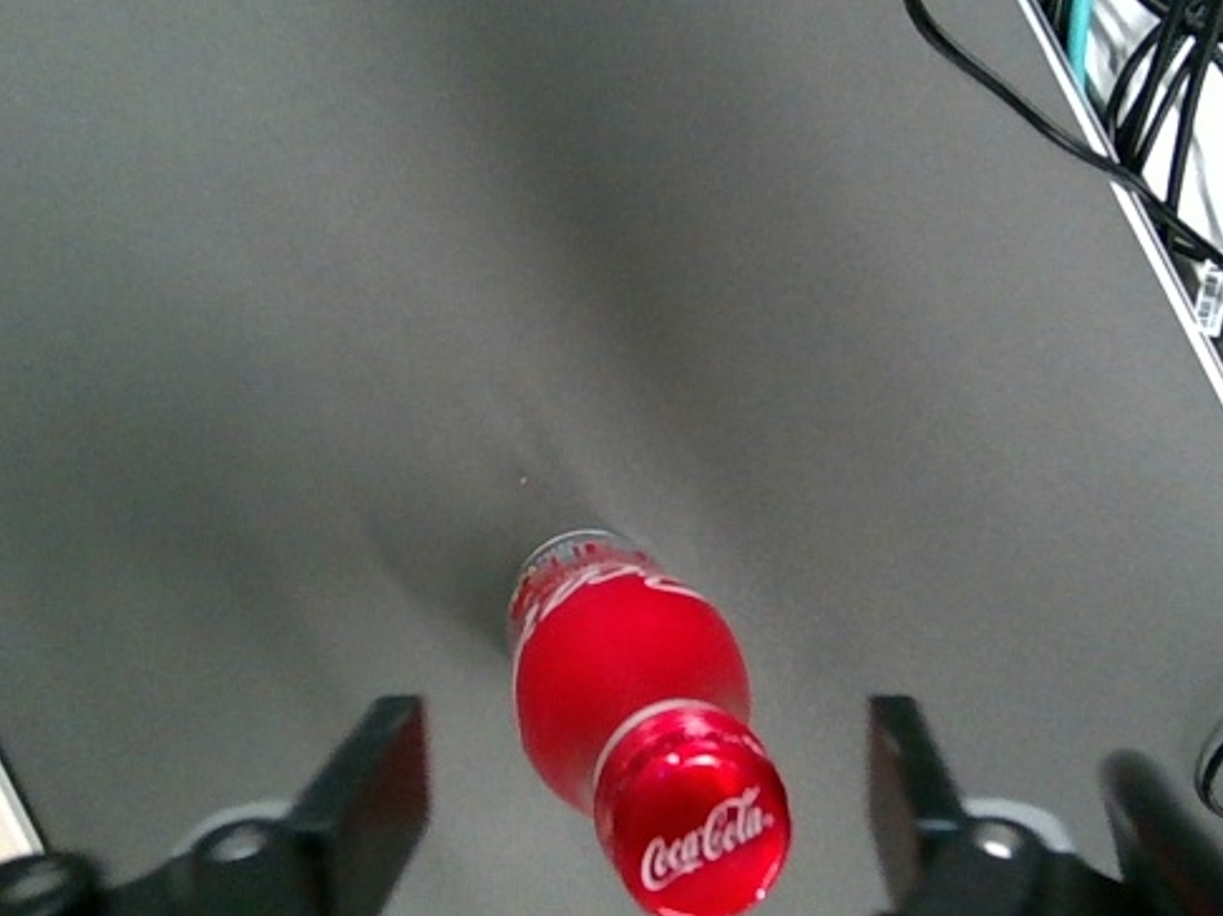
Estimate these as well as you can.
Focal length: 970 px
grip width for the red cap: 2.6 cm
